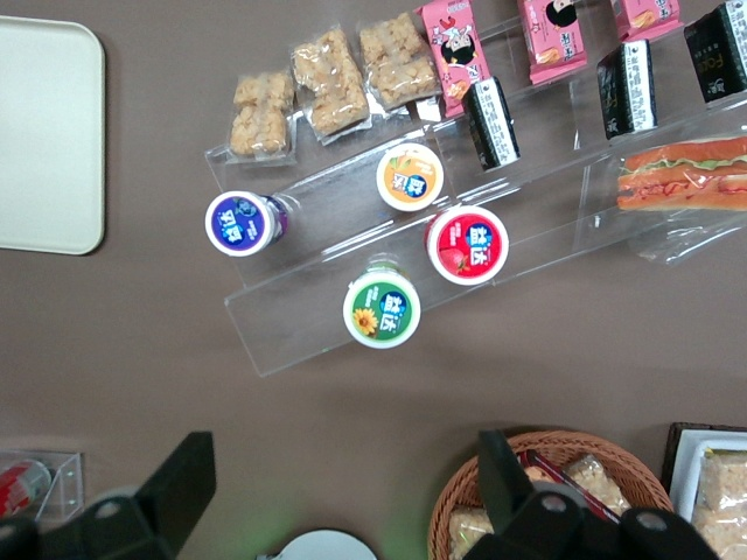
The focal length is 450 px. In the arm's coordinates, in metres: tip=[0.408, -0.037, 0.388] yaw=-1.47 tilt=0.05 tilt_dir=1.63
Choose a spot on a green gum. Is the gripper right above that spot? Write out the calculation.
Green gum: at (382, 310)
Where the gripper would land: (377, 326)
Offset right in the image ≈ 0.003 m
Offset up in the image ≈ 0.012 m
Image right, in the arm's axes = (cos(yaw), sin(yaw)) = (cos(-1.47), sin(-1.47)) = (0.101, -0.995)
Image up, in the arm's axes = (-sin(yaw), cos(yaw)) = (0.995, 0.101)
Move = offset right × image right + offset up × image up = 0.003 × (0.101, -0.995) + 0.012 × (0.995, 0.101) = (0.012, -0.002) m
New position = tip + move = (0.408, -0.037) + (0.012, -0.002) = (0.420, -0.039) m
Distance to move = √(0.012² + (-0.002)²) = 0.012 m
Lined up (within 0.02 m)? 0.012 < 0.02, so yes
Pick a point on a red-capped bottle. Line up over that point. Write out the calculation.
Red-capped bottle: at (467, 245)
Where the gripper would land: (377, 326)
Offset right in the image ≈ 0.063 m
Offset up in the image ≈ 0.057 m
Image right, in the arm's axes = (cos(yaw), sin(yaw)) = (cos(-1.47), sin(-1.47)) = (0.101, -0.995)
Image up, in the arm's axes = (-sin(yaw), cos(yaw)) = (0.995, 0.101)
Move = offset right × image right + offset up × image up = 0.063 × (0.101, -0.995) + 0.057 × (0.995, 0.101) = (0.063, -0.057) m
New position = tip + move = (0.408, -0.037) + (0.063, -0.057) = (0.471, -0.094) m
Distance to move = √(0.063² + (-0.057)²) = 0.085 m
Already lined up (within 0.02 m)? 0.085 ≥ 0.02, so no
